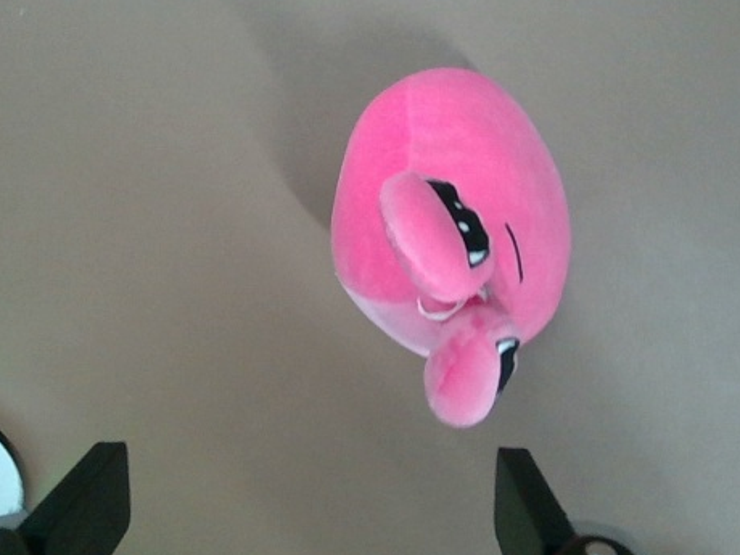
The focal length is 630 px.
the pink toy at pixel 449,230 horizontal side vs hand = right
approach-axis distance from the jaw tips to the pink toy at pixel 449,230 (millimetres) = 107
